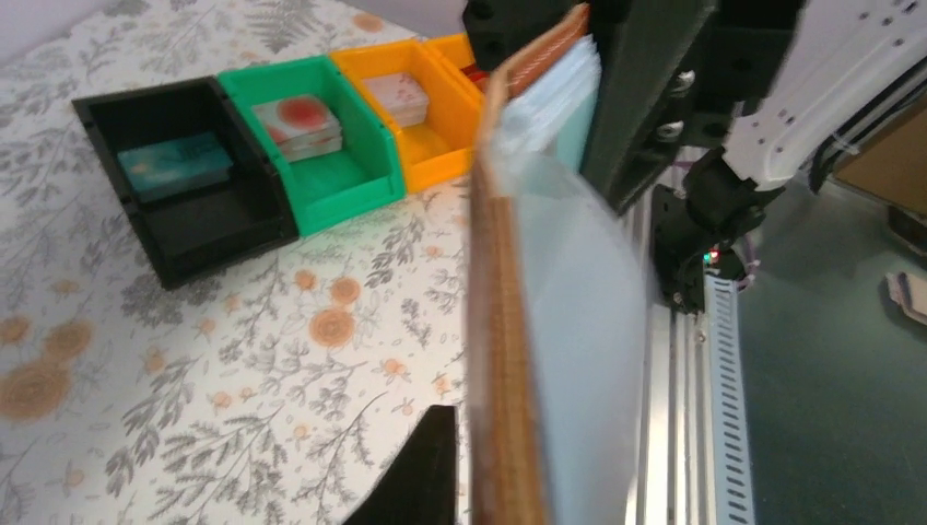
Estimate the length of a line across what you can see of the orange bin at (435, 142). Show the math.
Real size ~ 18.4 cm
Opposite edges: (385, 45), (460, 174)
Size in pixels = sqrt((460 - 385)**2 + (174 - 45)**2) = 149 px
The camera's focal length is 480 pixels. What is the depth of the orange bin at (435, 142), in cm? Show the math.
Depth = focal length * real size / size in pixels = 480 * 18.4 / 149 = 59.3 cm
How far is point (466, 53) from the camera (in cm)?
63.7
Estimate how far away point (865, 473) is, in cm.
49.5
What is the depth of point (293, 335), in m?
0.422
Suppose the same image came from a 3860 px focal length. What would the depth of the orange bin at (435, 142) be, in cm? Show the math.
Depth = focal length * real size / size in pixels = 3860 * 18.4 / 149 = 476.7 cm
